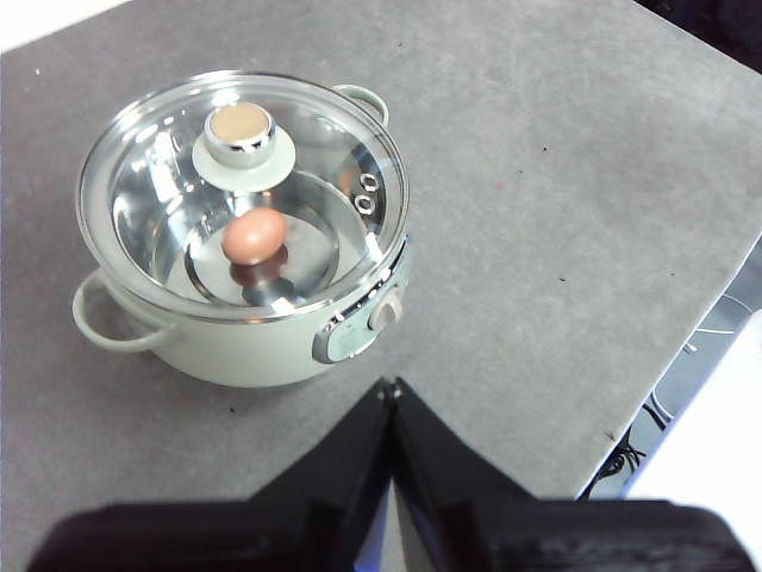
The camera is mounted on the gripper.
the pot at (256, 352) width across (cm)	23.1
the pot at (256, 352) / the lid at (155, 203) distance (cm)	15.7
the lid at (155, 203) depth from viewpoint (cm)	44.0
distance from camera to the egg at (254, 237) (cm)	45.6
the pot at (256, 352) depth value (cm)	38.7
